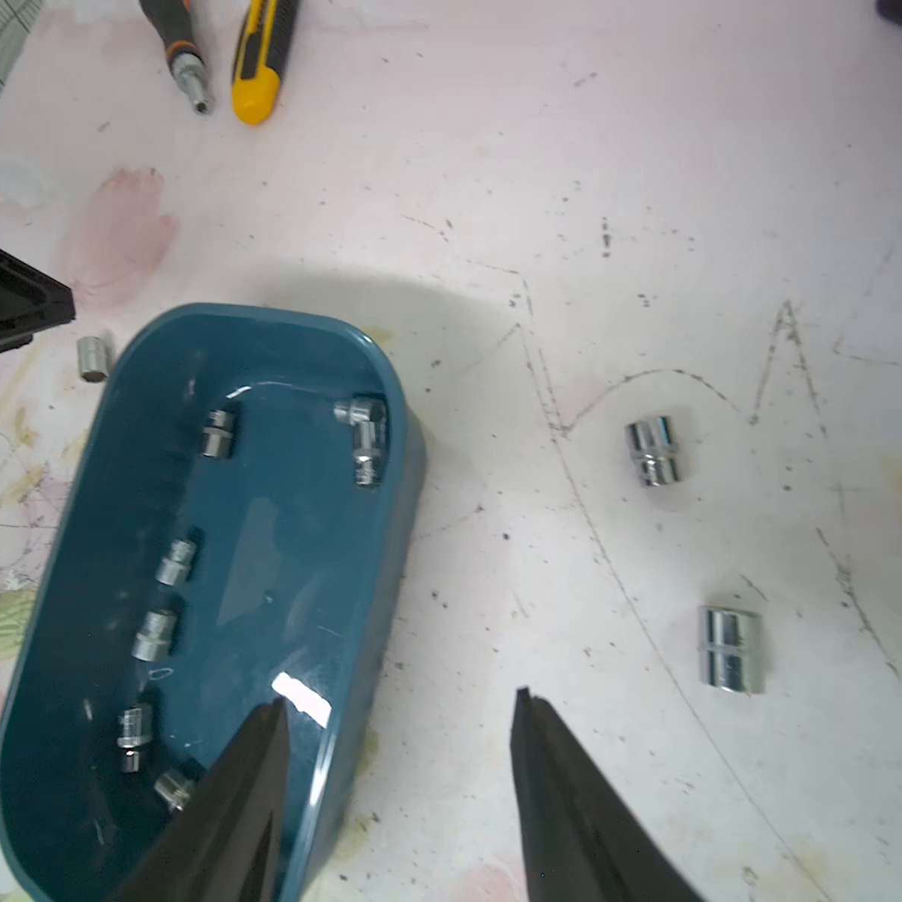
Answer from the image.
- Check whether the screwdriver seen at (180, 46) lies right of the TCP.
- No.
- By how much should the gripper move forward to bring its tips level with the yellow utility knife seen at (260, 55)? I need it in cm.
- 33.8 centimetres.
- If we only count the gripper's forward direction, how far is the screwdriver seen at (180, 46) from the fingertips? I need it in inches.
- 14.7 inches.
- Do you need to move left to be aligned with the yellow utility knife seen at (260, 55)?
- Yes.
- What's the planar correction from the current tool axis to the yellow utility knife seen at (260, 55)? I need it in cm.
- 9.0 centimetres to the left / 15.1 centimetres up.
